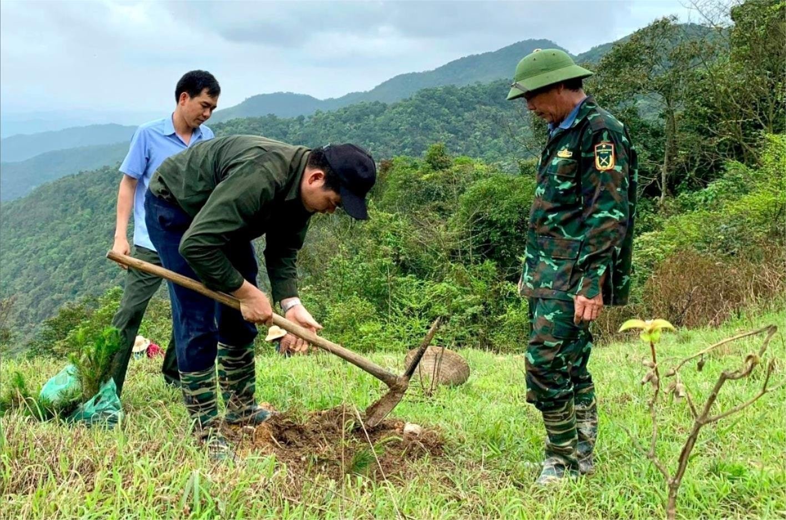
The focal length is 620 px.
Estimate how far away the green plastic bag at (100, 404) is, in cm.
325.2
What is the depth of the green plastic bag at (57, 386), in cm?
334.0
